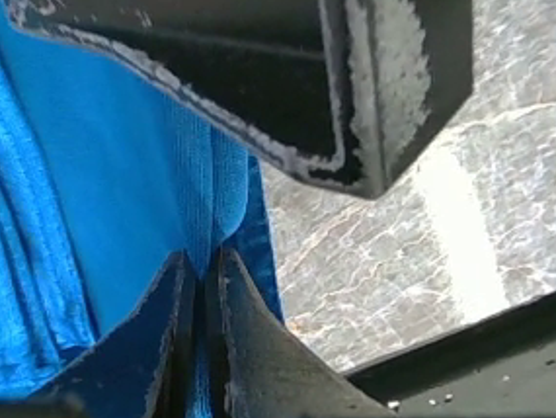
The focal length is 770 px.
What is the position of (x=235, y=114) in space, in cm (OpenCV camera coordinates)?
(-0.5, -1.0, 7.9)

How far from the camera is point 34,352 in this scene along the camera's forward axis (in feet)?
0.670

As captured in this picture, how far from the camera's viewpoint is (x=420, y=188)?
0.219 meters

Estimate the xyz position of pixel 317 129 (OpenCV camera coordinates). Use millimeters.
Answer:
(3, -7, 72)

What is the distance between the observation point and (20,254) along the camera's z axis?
0.619ft

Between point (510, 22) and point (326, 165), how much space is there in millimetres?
142

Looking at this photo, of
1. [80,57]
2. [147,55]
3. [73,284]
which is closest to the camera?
[147,55]

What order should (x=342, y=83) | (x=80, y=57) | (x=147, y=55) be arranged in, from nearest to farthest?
1. (x=342, y=83)
2. (x=147, y=55)
3. (x=80, y=57)

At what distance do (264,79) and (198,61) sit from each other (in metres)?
0.012

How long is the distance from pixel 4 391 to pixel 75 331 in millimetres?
29

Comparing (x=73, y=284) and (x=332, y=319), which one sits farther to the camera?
(x=332, y=319)

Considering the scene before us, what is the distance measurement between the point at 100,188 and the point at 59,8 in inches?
3.10

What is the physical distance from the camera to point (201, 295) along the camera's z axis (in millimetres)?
137

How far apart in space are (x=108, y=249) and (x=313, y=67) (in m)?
0.122

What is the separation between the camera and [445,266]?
238mm

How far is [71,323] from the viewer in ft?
0.659

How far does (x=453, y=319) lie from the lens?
0.252 metres

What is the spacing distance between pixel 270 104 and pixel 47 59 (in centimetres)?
10.5

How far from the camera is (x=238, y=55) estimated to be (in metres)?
0.086

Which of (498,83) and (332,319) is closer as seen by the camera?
(498,83)

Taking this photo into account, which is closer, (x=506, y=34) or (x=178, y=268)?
(x=178, y=268)

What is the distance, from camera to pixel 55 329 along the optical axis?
0.202m

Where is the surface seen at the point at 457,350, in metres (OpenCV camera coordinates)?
(0.059, 0.047, 0.262)
